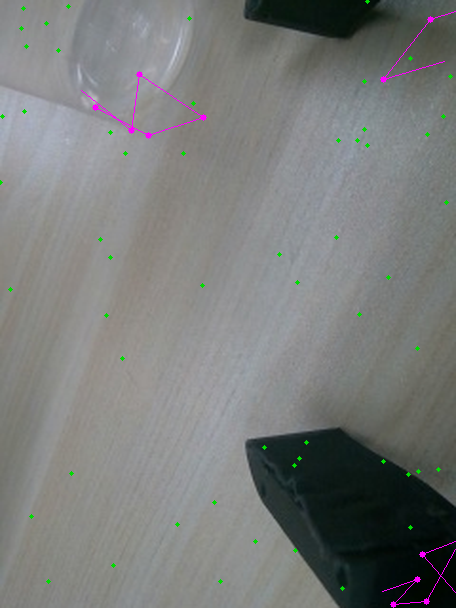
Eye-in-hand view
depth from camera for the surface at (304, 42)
Around 9.6cm.
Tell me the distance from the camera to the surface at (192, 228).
Around 11.4cm.
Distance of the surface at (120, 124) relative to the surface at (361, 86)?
Around 7.2cm.
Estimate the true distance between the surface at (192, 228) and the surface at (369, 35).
Around 6.3cm.
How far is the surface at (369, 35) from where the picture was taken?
Around 8.9cm.
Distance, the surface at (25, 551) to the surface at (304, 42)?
Around 18.8cm.
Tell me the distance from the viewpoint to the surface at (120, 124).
Around 12.3cm.
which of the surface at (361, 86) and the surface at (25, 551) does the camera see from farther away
The surface at (25, 551).
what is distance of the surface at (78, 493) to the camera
Around 14.0cm.
